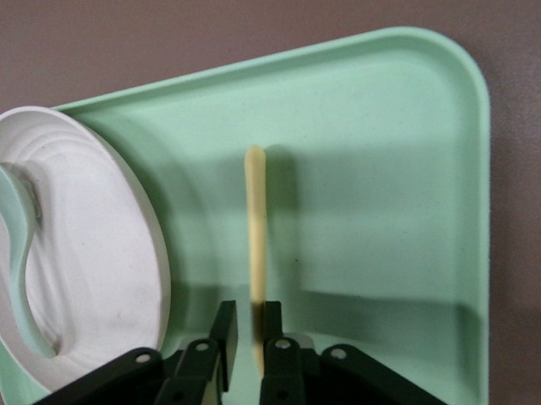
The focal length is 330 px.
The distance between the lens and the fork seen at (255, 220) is 158 millimeters.
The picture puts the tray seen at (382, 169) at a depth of 139 millimeters.
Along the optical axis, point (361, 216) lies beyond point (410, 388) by 50 millimeters.
